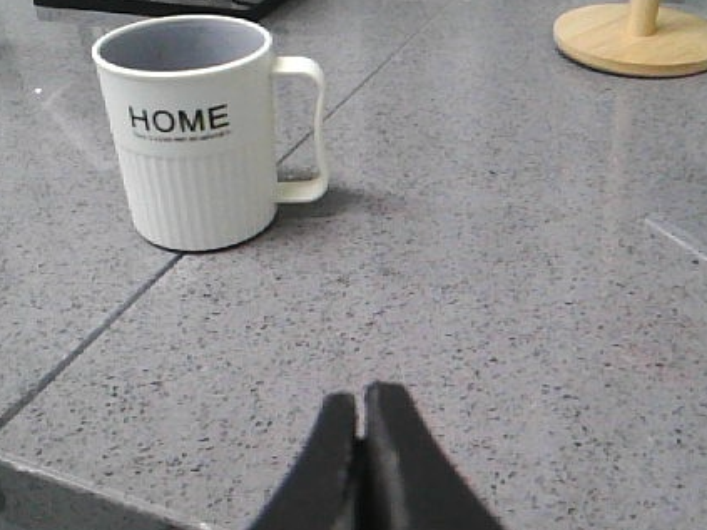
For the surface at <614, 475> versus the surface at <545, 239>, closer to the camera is the surface at <614, 475>.
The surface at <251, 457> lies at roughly 301 mm from the camera.
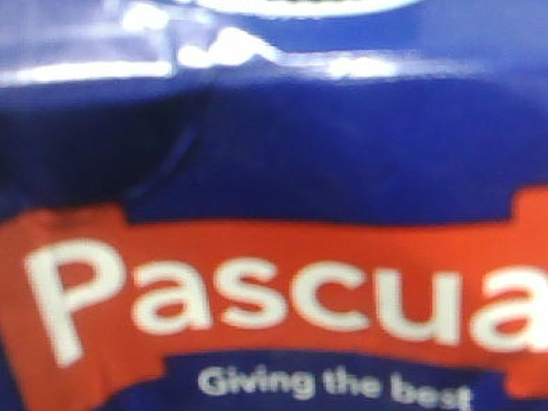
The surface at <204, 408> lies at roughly 64 mm from the camera.
